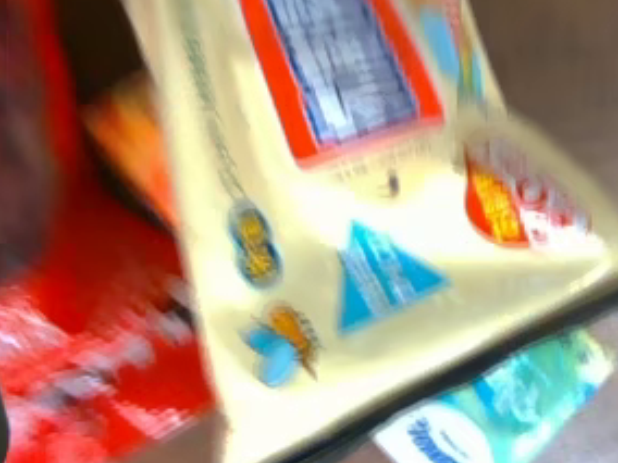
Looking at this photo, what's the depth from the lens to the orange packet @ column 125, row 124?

7.9 inches

